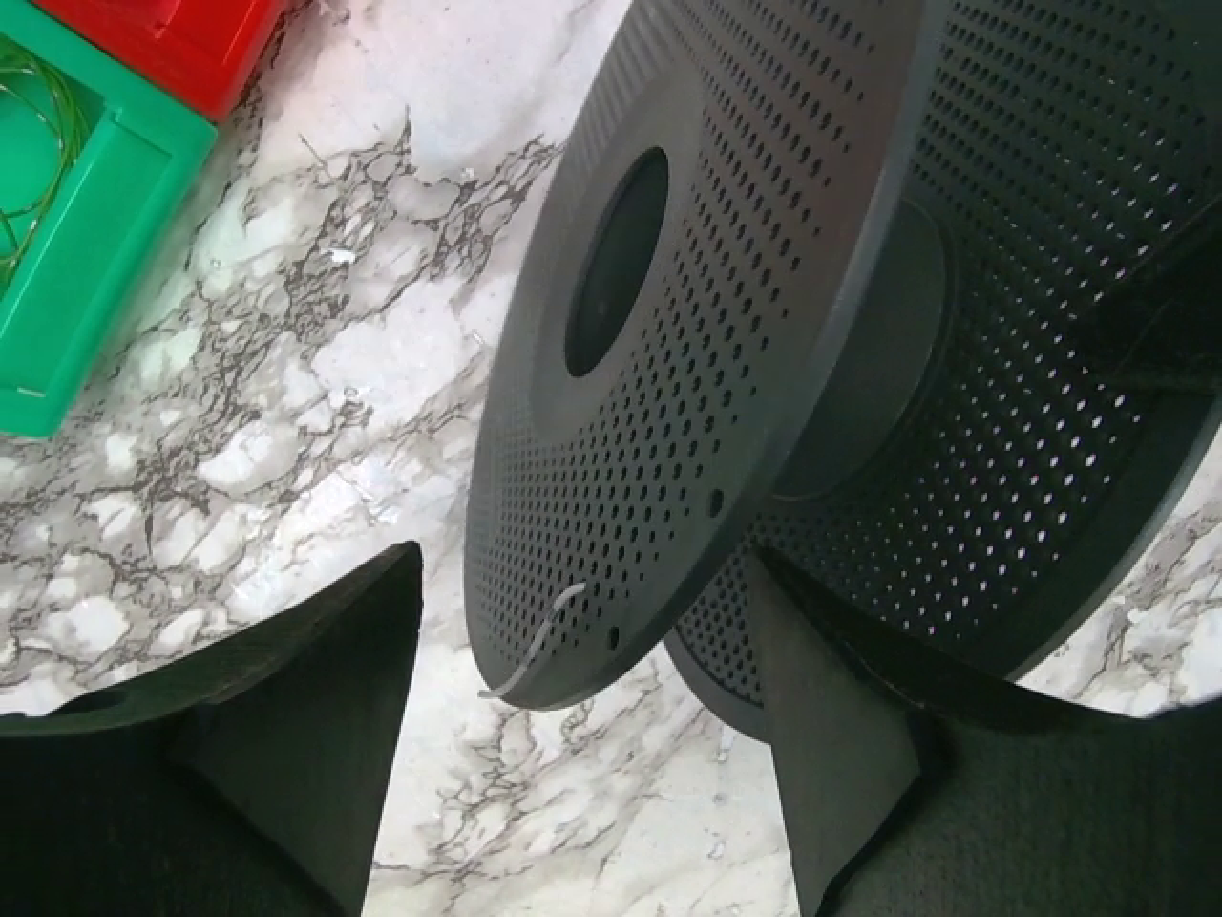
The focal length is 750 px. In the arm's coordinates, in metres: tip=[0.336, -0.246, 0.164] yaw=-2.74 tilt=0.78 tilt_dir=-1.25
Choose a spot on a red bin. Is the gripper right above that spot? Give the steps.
Red bin: at (197, 48)
Spot straight below the gripper: (583, 562)
Error right in the picture ≈ -0.114 m
Error up in the picture ≈ 0.139 m
Picture right, in the arm's axes = (cos(yaw), sin(yaw)) = (cos(-2.74), sin(-2.74)) = (-0.920, -0.391)
Picture up, in the arm's axes = (-sin(yaw), cos(yaw)) = (0.391, -0.920)
Move = error right × picture right + error up × picture up = -0.114 × (-0.920, -0.391) + 0.139 × (0.391, -0.920) = (0.159, -0.083) m
Target = tip + move = (0.336, -0.246) + (0.159, -0.083) = (0.495, -0.329) m
Length of the move = √(0.159² + (-0.083)²) = 0.179 m
Lined up (within 0.02 m)? 0.179 ≥ 0.02, so no
